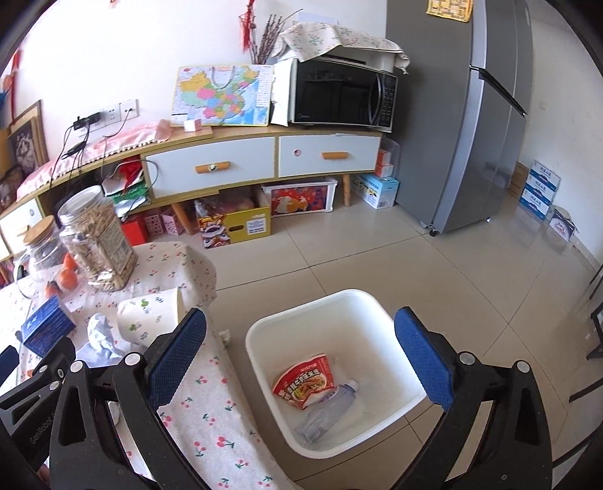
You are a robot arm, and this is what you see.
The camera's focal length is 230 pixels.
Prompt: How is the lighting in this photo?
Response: The room is evenly and brightly lit.

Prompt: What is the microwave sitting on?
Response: The long cabinet with white drawers

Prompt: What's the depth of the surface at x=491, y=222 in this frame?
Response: About 120.2 cm

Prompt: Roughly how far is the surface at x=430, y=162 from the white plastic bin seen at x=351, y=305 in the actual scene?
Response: About 86.8 cm

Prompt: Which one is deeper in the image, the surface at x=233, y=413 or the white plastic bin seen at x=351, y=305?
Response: The white plastic bin seen at x=351, y=305

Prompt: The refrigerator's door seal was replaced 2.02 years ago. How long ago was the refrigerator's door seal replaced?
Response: 2.02 years ago

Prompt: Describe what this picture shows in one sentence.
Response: A robot gripper with blue pads is seen in a tiled room with a white tub holding a red packet and a plastic bottle, a table with a flowered cloth, a long cabinet with a microwave on it, and a grey refrigerator.

